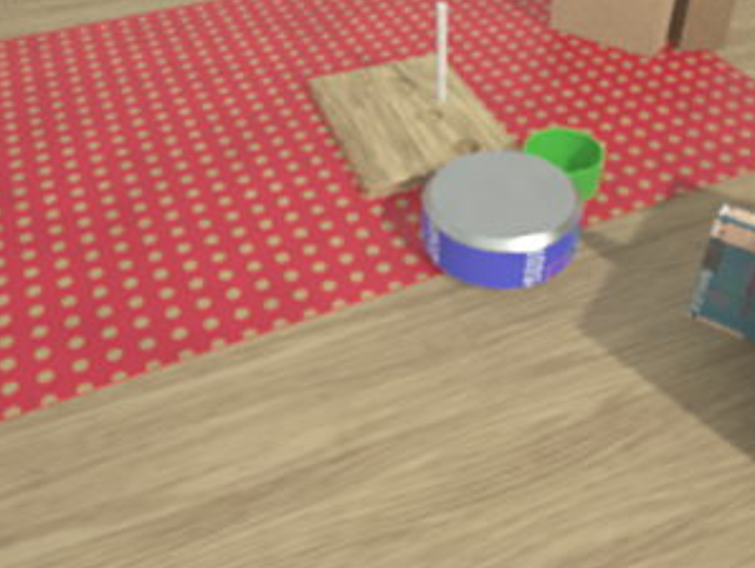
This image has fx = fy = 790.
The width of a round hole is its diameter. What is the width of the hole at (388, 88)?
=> approximately 3.6cm
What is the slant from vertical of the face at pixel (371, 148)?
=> approximately 90°
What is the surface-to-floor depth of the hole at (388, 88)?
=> approximately 0.3cm
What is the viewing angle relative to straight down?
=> approximately 46°
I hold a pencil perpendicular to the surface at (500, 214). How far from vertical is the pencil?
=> approximately 0°
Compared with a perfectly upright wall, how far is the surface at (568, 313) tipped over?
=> approximately 90°
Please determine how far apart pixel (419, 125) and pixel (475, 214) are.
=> approximately 12.8cm
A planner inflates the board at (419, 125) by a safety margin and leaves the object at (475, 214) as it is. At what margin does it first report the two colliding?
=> approximately 2.0cm
